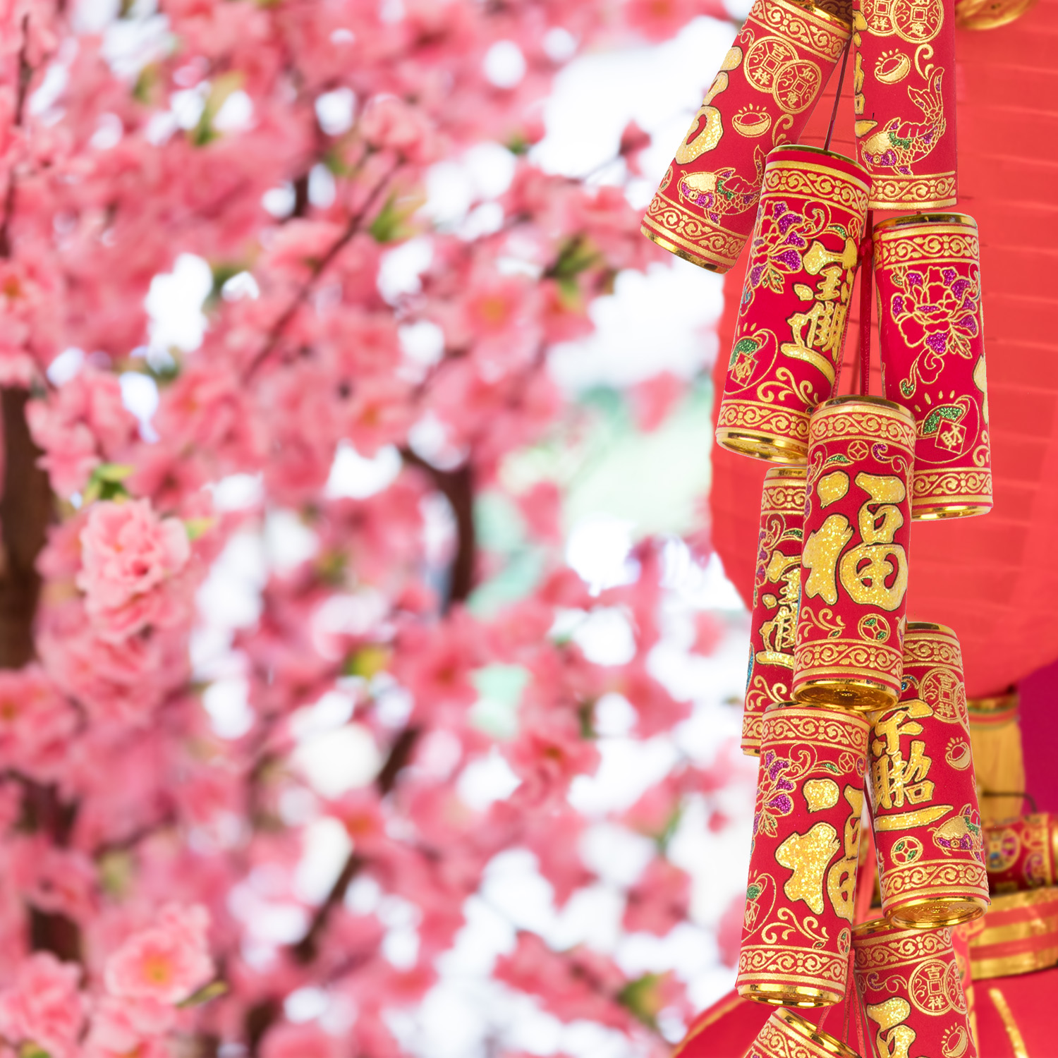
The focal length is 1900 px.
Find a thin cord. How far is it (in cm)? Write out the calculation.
Position in the image: (838, 94)
Opposite edges: (827, 149), (850, 37)
Size in the image = sqrt((850 - 827)^2 + (149 - 37)^2) = 114 px
True size: about 3.8 cm
Distance = focal length * true size / size in the image = 1900 * 3.8 / 114 = 63.3 cm
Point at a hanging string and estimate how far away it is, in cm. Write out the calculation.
Position in the image: (865, 305)
Opposite edges: (863, 396), (867, 209)
Size in the image = sqrt((867 - 863)^2 + (396 - 209)^2) = 187 px
True size: about 5.9 cm
Distance = focal length * true size / size in the image = 1900 * 5.9 / 187 = 59.9 cm
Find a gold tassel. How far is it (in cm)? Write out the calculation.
Position in the image: (996, 755)
Opposite edges: (994, 696), (1001, 818)
Size in the image = sqrt((1001 - 994)^2 + (818 - 696)^2) = 122 px
True size: about 4.9 cm
Distance = focal length * true size / size in the image = 1900 * 4.9 / 122 = 76.3 cm
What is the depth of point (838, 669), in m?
0.551
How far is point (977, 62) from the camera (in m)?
0.684
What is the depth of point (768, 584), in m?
0.602
